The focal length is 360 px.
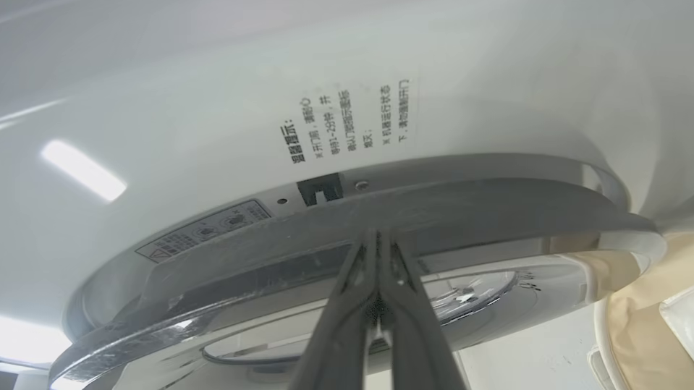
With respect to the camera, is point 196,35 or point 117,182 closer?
point 196,35

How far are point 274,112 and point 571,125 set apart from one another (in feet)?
0.419

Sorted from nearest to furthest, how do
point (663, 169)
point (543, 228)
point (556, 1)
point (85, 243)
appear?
point (556, 1) → point (543, 228) → point (85, 243) → point (663, 169)

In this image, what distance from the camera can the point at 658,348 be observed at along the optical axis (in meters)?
0.397

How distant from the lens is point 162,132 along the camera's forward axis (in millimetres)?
120

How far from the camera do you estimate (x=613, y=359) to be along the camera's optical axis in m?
0.404

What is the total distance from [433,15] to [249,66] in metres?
0.057

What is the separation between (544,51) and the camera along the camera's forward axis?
11.4cm

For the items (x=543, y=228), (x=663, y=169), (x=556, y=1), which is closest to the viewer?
(x=556, y=1)

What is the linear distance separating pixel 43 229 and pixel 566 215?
0.214 metres

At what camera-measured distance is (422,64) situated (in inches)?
4.38

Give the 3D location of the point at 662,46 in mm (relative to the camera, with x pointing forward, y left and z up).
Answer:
(120, -120, 57)

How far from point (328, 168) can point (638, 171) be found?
192mm

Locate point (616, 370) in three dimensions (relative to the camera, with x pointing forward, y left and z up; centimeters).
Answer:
(40.0, -32.7, -21.5)

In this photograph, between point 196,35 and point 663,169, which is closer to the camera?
point 196,35

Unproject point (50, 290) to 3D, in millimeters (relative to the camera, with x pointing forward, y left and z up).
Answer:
(192, 152, -49)

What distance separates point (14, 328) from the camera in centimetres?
22.1

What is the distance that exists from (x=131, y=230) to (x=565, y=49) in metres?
0.188

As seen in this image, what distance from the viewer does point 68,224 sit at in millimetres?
152

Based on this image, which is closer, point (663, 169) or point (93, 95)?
point (93, 95)

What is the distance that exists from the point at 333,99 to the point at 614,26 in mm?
100

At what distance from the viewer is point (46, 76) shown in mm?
108

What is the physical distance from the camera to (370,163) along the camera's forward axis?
0.150m
